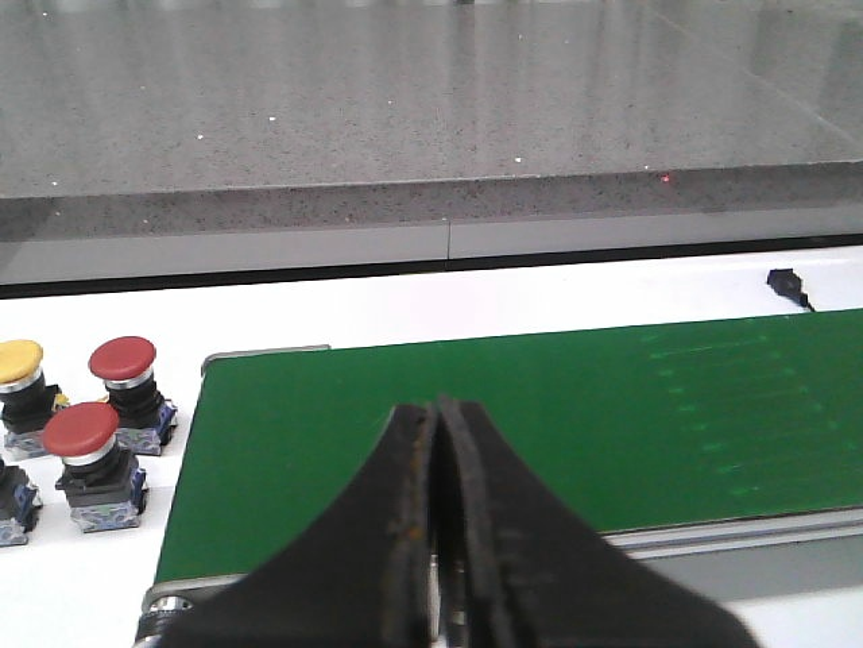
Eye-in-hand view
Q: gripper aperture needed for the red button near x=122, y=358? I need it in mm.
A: about 37mm
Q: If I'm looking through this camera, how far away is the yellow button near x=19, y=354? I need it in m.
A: about 0.411m
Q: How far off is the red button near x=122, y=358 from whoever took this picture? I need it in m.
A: about 0.406m
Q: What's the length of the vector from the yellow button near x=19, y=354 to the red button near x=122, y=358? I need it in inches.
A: about 2.6in
